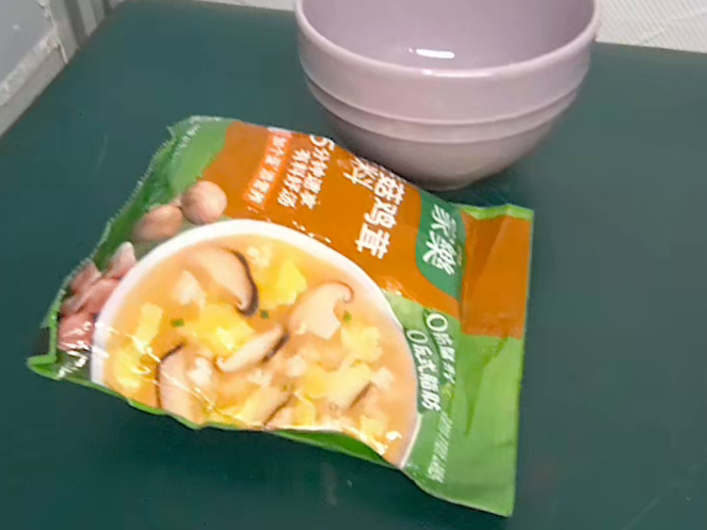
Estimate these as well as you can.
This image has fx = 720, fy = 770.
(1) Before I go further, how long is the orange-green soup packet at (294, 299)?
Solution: It measures roughly 15.7 cm.
